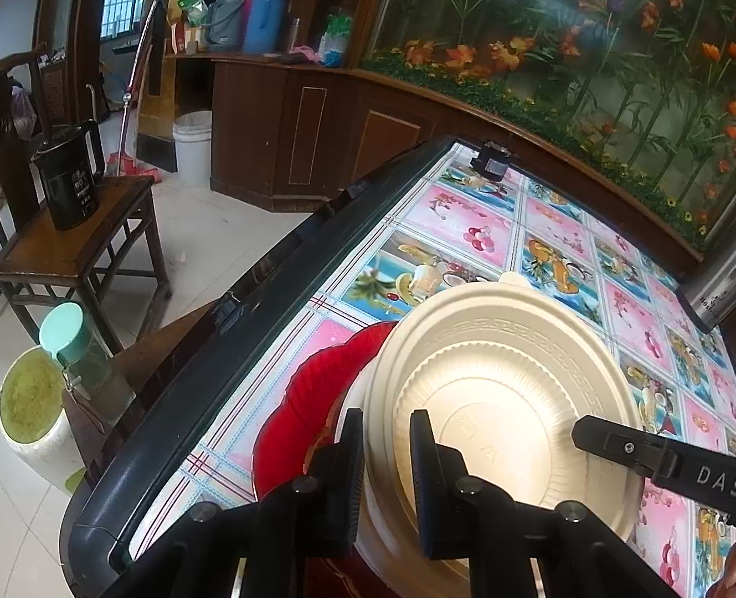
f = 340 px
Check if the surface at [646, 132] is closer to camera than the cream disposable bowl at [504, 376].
No.
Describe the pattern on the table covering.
Checked panels of fruit pictures
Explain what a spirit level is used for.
A spirit level is used to check whether a surface is perfectly horizontal or vertical.
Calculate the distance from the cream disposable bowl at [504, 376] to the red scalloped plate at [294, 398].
roughly 4 in
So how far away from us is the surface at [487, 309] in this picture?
Somewhere near 6 in.
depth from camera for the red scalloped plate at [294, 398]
About 6 in from the camera.
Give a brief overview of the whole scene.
A black gripper is positioned over a cream bowl that sits with a red dish on a dark-edged table. Behind the table are a wooden cabinet and a wall decorated with orange flowers and green plants. To the left, a wooden chair holds a dark jug, and a white bucket stands farther back on the pale floor.
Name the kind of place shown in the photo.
Indoor room in a home
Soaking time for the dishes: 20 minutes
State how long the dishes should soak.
The dishes should soak for 20 minutes.
